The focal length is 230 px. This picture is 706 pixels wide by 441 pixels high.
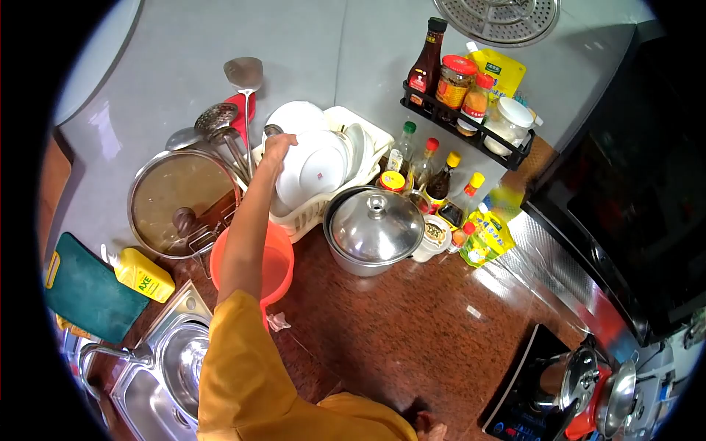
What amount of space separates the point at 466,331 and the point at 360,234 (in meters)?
0.404

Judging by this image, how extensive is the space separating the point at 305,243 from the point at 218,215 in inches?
10.40

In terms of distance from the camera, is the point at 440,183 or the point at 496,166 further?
the point at 440,183

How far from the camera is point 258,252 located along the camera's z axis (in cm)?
29.2

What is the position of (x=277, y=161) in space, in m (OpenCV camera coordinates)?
(-0.198, -0.118, 0.390)

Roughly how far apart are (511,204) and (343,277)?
0.525 meters

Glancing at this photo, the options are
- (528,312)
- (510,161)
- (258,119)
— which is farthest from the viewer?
(528,312)

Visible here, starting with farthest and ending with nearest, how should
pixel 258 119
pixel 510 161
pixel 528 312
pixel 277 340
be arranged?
pixel 528 312, pixel 258 119, pixel 277 340, pixel 510 161

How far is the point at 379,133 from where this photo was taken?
686mm

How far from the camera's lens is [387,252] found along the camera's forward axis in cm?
49.8

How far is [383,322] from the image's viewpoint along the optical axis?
0.531m

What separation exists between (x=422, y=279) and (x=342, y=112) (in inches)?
23.69

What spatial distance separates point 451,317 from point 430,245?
21.9 cm

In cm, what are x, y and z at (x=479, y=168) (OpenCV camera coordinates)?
(25.6, -14.3, 54.0)

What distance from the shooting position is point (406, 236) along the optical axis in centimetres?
48.6

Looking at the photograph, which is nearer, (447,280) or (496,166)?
(496,166)

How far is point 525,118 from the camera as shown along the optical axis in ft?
1.031

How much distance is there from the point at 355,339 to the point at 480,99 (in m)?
0.578

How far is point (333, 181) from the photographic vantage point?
1.915 ft

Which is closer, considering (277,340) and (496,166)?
(277,340)

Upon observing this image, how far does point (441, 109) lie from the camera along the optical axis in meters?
0.394

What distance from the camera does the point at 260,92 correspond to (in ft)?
1.440

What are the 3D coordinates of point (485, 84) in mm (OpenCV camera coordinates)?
(174, -233, 298)
